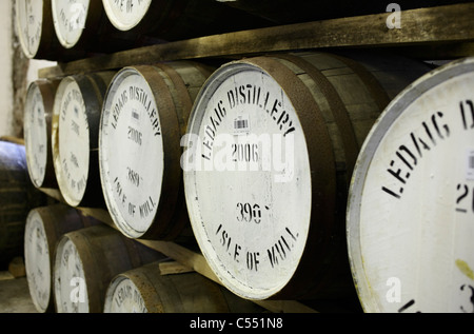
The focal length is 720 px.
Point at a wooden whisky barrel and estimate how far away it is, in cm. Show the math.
Location: (282, 169)
Edges: (244, 297), (314, 53)
Size in the image = √((314 - 244)² + (297 - 53)²) = 254 px
Actual size ≈ 57.0 cm
Depth = focal length · actual size / size in the image = 720 · 57.0 / 254 = 161.6 cm
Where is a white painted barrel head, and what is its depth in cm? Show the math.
Location: (248, 180)
Edges: (237, 64), (258, 298)
Size in the image = √((258 - 237)² + (298 - 64)²) = 235 px
Actual size ≈ 55.4 cm
Depth = focal length · actual size / size in the image = 720 · 55.4 / 235 = 169.7 cm
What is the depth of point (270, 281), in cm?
164.7
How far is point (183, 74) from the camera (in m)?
2.103
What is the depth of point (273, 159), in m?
1.628
